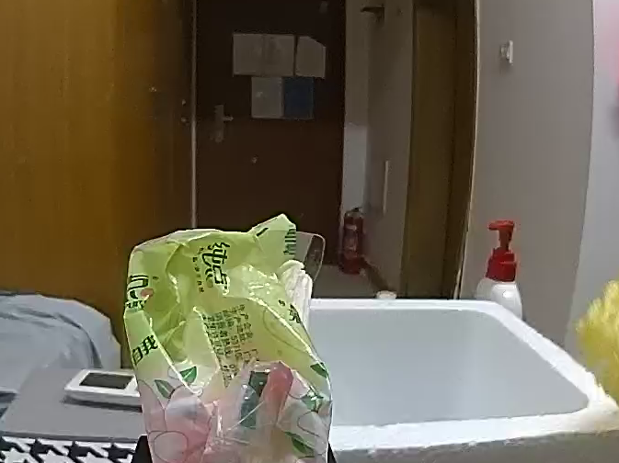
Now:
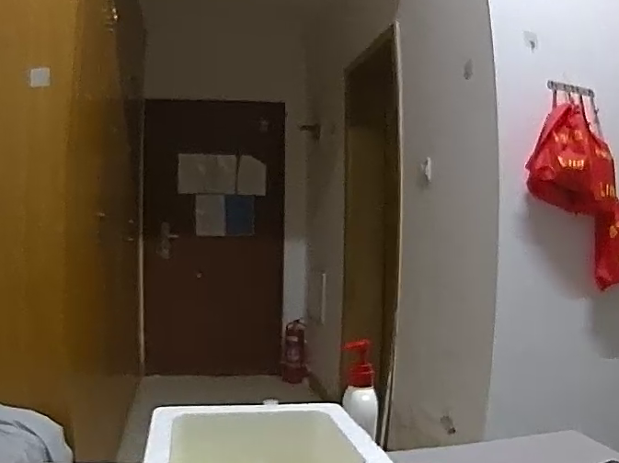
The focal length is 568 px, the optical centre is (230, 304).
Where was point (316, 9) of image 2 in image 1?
out of view
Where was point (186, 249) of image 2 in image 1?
[241, 132]
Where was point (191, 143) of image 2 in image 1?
[246, 23]
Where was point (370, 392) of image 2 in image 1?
[513, 289]
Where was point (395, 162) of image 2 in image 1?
[470, 45]
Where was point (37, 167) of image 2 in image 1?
[80, 34]
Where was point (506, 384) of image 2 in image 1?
[591, 291]
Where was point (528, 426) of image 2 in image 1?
hidden
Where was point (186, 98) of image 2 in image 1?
out of view
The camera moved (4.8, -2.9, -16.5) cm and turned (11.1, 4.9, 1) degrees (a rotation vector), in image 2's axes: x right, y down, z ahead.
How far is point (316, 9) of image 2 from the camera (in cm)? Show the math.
In image 1: out of view, so can't triangulate
Depth by eye ≈ 339.6 cm
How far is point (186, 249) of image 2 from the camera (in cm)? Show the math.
In image 1: (241, 132)
Lens distortion: small
With the camera's turn undone = (241, 132) rotated by (-11.1, -4.9, -1) degrees = (191, 247)
Disparity in x = 191 − 186 = 5 px, too small to triangulate
Depth by eye ≈ 414.8 cm
